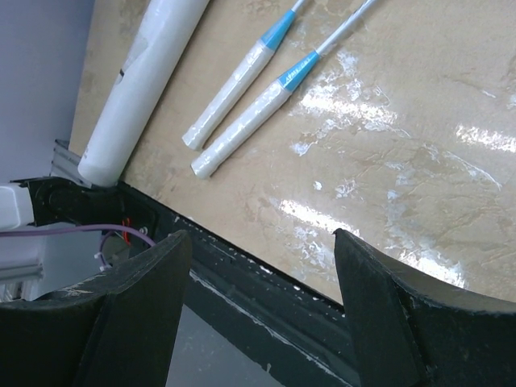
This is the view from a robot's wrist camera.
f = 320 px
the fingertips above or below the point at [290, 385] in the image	Above.
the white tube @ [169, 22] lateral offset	0.124 m left.
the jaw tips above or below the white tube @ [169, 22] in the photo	Below.
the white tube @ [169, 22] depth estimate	0.412 m.
